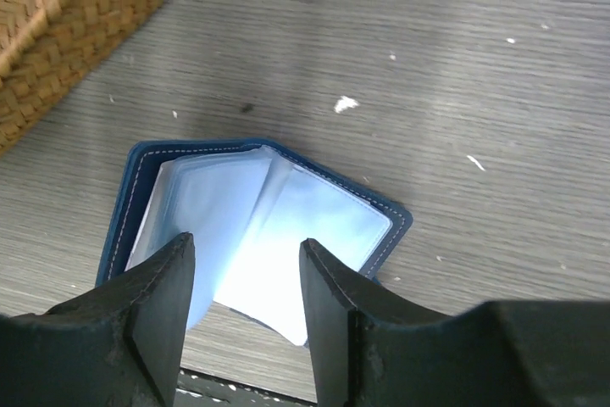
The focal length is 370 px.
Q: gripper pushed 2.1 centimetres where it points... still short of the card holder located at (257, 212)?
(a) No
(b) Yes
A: (b) Yes
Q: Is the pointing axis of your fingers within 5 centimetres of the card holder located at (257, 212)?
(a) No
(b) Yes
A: (b) Yes
